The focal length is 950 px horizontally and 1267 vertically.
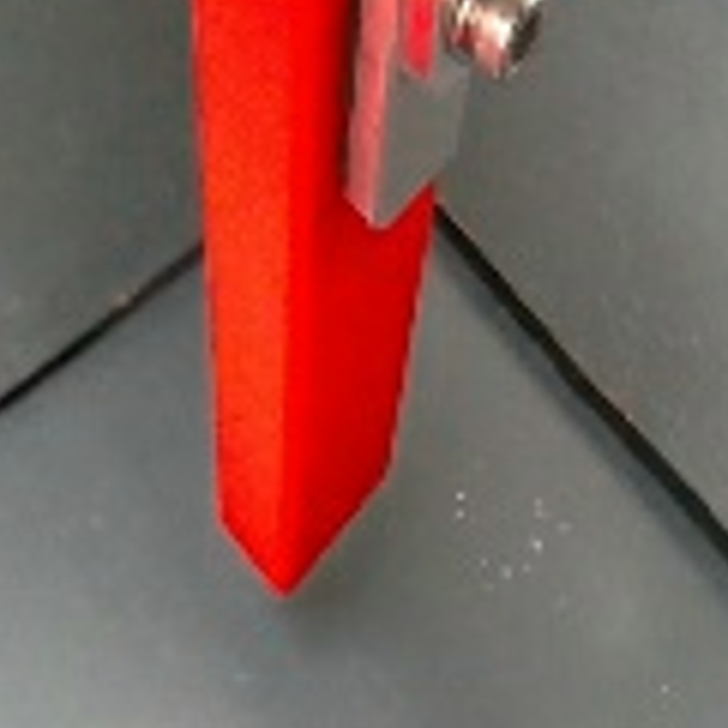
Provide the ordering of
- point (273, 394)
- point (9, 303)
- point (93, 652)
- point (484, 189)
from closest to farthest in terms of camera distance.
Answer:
point (273, 394)
point (93, 652)
point (9, 303)
point (484, 189)

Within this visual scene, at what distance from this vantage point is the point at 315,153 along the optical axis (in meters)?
0.146

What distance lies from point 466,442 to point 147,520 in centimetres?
10.3

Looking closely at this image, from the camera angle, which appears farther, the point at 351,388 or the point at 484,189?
the point at 484,189

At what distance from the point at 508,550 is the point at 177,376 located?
0.114 m

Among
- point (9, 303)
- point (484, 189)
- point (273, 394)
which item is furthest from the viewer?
point (484, 189)

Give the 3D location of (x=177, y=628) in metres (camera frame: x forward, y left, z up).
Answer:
(0.275, 0.055, -0.058)

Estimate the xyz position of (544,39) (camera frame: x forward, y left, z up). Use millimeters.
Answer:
(322, -61, 83)

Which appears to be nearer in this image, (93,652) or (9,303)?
(93,652)

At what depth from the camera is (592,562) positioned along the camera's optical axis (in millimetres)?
294

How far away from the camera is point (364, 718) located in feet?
0.880

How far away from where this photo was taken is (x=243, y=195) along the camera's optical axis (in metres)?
0.157

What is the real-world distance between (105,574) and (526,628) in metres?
0.125

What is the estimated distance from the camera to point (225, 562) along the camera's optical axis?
0.285 metres

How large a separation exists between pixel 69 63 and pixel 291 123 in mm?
181

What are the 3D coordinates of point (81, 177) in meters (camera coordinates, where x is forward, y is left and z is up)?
(0.302, 0.093, 0.046)

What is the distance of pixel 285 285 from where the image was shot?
0.162 metres

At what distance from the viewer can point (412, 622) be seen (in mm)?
281

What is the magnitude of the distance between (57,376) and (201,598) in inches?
3.11

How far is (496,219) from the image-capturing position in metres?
0.328

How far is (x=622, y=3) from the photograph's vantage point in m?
0.309

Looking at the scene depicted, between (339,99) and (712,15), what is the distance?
0.195 meters

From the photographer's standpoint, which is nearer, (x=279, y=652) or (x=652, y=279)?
(x=279, y=652)
